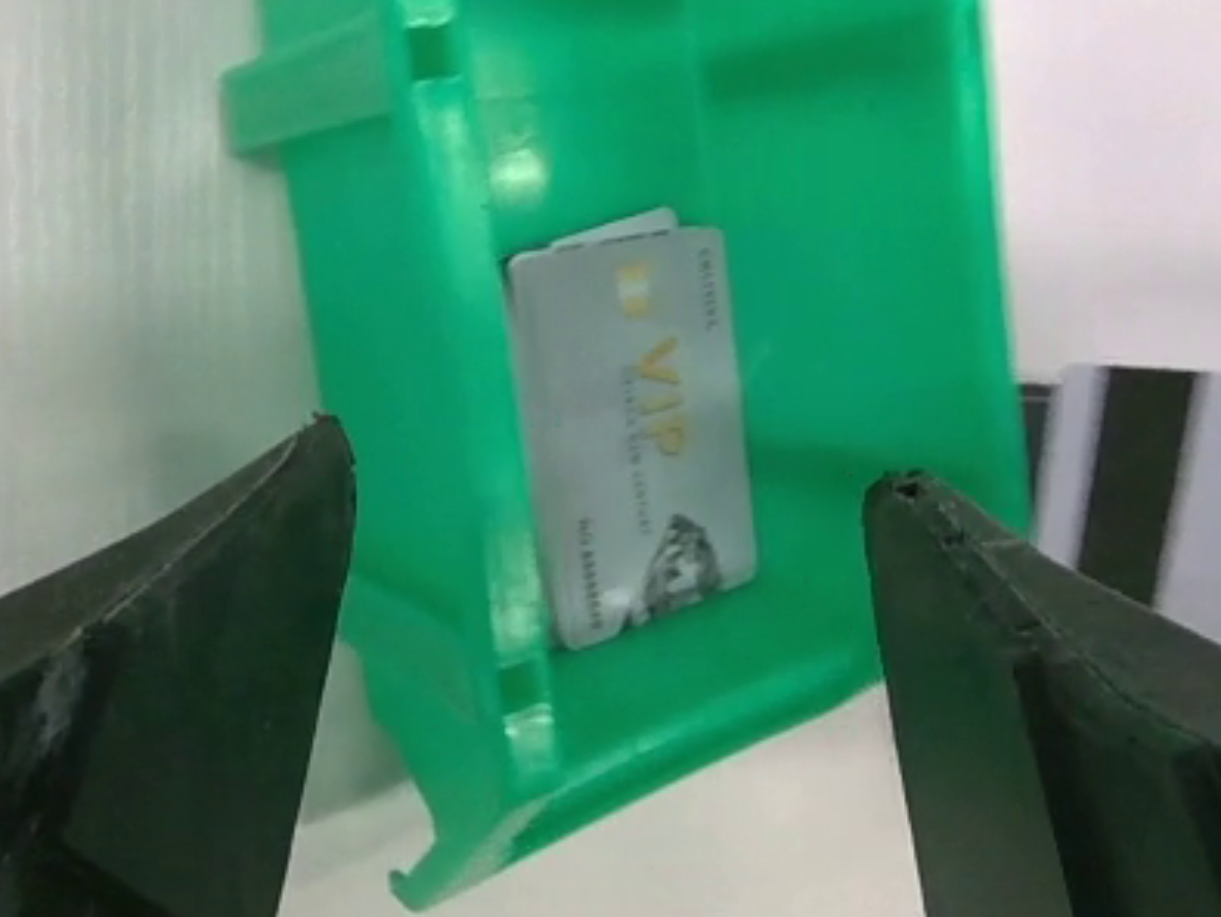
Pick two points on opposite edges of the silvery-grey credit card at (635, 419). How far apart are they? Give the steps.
Actual size ~ 9.0 cm
Opposite edges: (609, 225), (662, 615)
Size in the image = sqrt((662 - 609)**2 + (615 - 225)**2) = 394 px
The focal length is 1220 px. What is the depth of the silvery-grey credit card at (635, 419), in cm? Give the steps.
Depth = focal length * actual size / size in the image = 1220 * 9.0 / 394 = 27.9 cm
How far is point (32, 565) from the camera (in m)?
0.204
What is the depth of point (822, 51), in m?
0.248
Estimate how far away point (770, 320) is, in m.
0.276
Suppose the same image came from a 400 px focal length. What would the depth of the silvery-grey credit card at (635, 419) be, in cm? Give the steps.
Depth = focal length * actual size / size in the image = 400 * 9.0 / 394 = 9.1 cm
